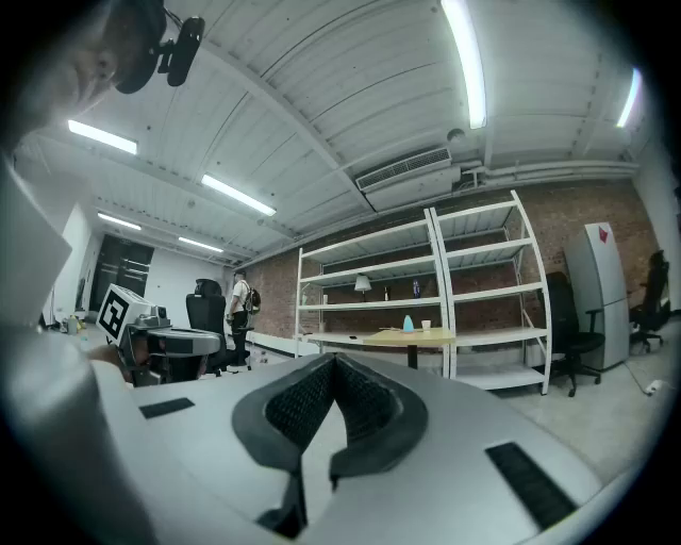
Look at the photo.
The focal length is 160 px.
What depth does the camera see the spot at pixel (363, 288) at? The camera sees the spot at pixel (363, 288) at a depth of 6.7 ft.
please estimate depth for the spot at pixel (298, 249) The z-distance from the camera to the spot at pixel (298, 249) is 12.2 ft.
Give me the range from the camera to the spot at pixel (320, 267). From where the picture was taken, the spot at pixel (320, 267) is about 10.2 ft away.
